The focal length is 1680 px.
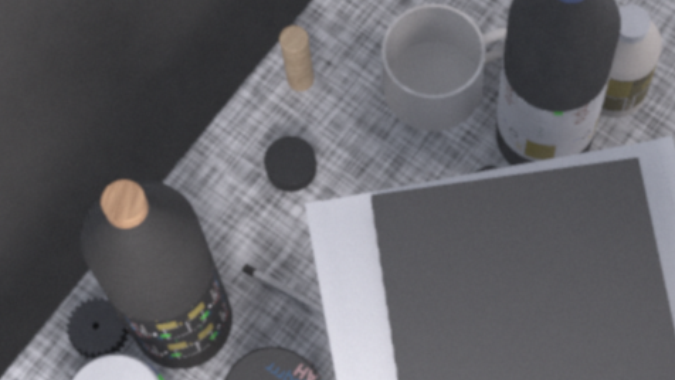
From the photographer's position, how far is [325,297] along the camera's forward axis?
106.1 centimetres

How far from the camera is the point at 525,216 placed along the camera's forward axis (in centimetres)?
104.6

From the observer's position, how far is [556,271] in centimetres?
103.3

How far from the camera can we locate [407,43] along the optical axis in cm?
153.1

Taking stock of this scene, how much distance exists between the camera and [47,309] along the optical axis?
1.819 meters

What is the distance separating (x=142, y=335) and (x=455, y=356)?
411 mm

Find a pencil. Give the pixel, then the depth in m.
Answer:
(284, 289), 1.465 m

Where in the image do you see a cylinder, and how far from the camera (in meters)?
(297, 58), 1.468 meters

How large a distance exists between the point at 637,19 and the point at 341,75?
0.290 metres

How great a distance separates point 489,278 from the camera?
3.391 feet

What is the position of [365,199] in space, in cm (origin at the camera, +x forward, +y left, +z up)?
(108.3, -1.8, -0.6)

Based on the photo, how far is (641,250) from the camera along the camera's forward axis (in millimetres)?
1035

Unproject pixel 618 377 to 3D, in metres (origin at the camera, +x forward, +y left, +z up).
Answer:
(1.009, -0.169, -0.113)

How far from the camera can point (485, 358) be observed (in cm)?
101.7

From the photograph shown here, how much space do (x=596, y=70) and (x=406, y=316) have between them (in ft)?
1.145
